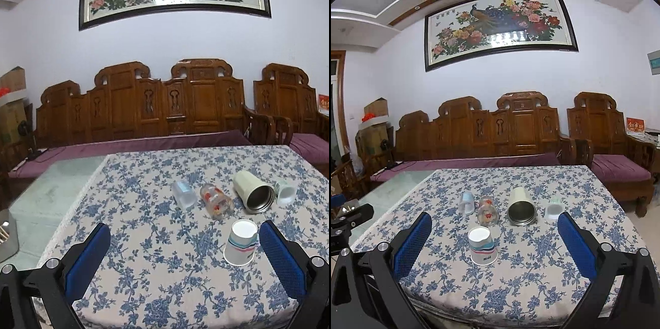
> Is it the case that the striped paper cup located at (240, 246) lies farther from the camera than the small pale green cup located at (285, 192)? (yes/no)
no
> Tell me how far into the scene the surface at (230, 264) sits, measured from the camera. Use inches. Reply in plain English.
The surface at (230, 264) sits about 13.2 inches away.
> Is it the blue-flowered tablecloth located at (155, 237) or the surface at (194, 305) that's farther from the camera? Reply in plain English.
It's the blue-flowered tablecloth located at (155, 237).
